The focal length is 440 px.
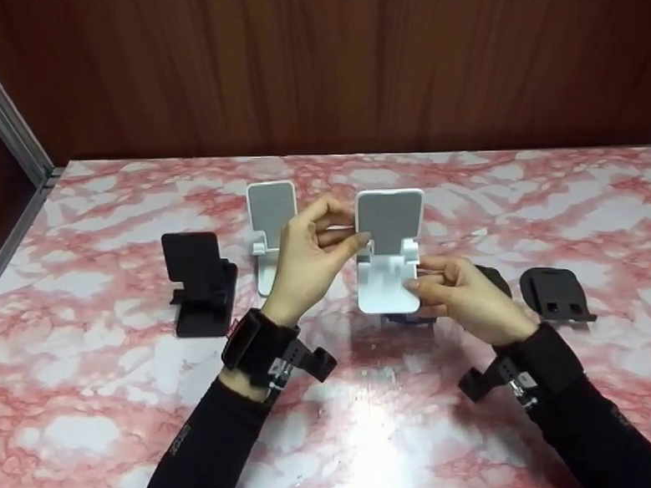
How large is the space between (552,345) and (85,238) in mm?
664

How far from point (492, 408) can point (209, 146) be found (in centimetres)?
63.4

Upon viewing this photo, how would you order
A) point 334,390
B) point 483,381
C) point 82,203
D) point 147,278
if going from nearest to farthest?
point 483,381
point 334,390
point 147,278
point 82,203

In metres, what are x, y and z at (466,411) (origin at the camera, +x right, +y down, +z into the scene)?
(0.160, 0.190, 0.510)

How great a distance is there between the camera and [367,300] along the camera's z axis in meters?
0.482

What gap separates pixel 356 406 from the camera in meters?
0.516

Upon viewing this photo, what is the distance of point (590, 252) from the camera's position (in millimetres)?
648

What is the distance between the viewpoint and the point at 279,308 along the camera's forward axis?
0.410 metres

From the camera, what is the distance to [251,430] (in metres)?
0.420

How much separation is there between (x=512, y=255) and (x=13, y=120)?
33.17 inches

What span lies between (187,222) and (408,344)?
0.395 metres

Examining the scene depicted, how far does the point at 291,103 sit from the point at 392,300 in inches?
16.90

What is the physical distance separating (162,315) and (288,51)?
0.441m

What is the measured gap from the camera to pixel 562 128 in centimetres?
80.3

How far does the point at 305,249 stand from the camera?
16.61 inches

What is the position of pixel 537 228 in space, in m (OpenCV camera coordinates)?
(0.326, -0.024, 0.680)

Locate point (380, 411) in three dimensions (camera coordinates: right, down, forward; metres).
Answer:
(0.063, 0.190, 0.512)

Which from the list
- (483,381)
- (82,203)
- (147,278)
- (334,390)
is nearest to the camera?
(483,381)

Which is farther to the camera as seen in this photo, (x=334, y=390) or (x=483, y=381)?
(x=334, y=390)

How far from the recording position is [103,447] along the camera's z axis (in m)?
0.495

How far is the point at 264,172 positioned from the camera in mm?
779

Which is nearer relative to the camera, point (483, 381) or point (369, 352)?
point (483, 381)

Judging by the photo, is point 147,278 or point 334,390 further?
point 147,278
